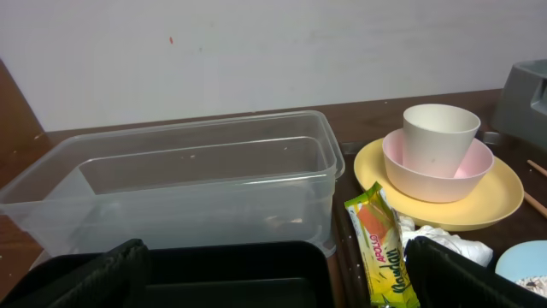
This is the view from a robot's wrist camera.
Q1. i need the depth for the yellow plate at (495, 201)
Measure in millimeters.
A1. about 302 millimeters

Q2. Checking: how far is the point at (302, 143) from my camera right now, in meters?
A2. about 0.344 meters

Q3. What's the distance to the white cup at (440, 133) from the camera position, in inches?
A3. about 11.1 inches

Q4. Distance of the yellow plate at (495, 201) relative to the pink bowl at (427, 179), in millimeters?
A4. about 86 millimeters

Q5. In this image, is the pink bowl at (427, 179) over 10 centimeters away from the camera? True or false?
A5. true

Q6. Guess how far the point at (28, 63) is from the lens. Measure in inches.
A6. about 21.1 inches

